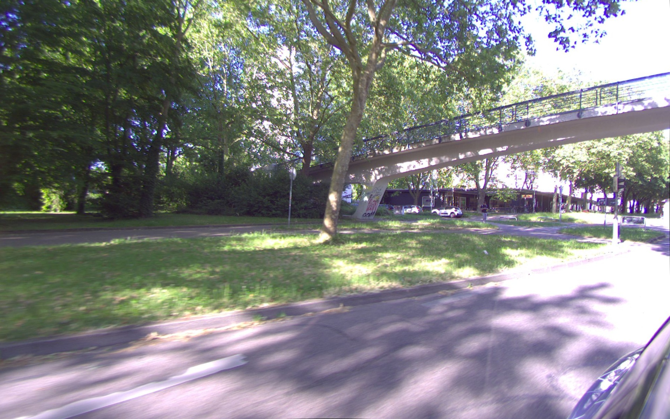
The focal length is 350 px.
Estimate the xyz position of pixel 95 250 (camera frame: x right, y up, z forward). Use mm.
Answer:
(-5670, -1050, 8367)

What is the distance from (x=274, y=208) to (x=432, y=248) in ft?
43.4

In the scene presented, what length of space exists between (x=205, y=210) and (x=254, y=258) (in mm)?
16528

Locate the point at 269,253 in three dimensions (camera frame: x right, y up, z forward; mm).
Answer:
(-1539, -1161, 8730)

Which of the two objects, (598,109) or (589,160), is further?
(589,160)

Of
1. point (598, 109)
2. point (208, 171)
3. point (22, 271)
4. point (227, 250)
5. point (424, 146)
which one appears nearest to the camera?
point (22, 271)

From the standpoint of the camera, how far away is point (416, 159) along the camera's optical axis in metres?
22.4

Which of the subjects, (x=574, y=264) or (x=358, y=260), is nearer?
(x=358, y=260)

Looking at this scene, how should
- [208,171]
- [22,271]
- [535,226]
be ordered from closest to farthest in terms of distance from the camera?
[22,271] < [535,226] < [208,171]

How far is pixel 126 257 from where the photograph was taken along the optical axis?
289 inches

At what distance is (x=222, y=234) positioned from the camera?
13.5m

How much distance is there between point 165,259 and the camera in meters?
7.53

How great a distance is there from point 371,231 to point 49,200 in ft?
85.2

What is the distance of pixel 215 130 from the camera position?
23634mm

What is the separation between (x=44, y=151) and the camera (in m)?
12.1

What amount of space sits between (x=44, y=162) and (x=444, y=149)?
19279mm

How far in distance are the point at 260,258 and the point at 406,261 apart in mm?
3402

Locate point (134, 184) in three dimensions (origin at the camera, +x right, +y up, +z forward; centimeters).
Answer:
(-930, 98, 1647)

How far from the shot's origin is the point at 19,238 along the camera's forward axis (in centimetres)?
1045

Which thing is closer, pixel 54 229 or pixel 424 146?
pixel 54 229

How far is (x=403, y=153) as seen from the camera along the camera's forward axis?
23139 mm

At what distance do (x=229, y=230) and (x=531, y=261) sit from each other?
10930 mm

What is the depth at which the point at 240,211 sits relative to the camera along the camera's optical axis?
22.8 metres
